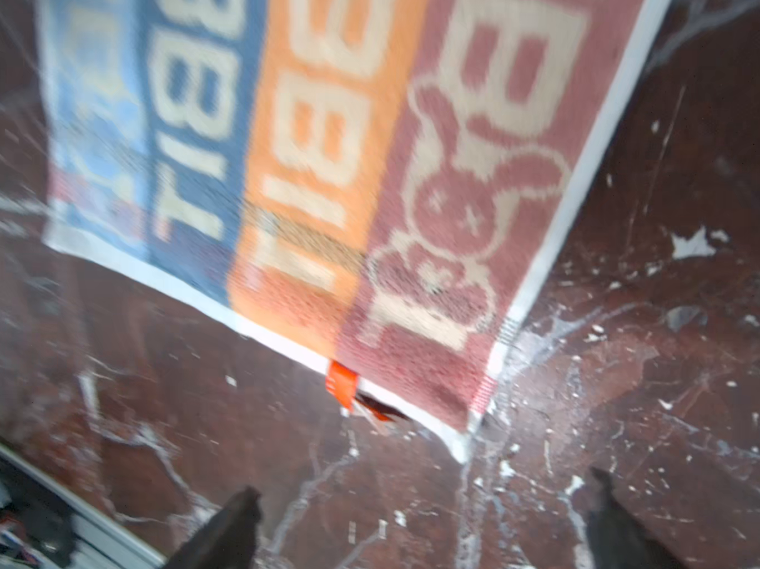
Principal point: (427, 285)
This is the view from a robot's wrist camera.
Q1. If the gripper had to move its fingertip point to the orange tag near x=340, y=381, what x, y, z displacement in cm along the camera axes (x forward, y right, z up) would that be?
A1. [8.7, -3.6, 1.1]

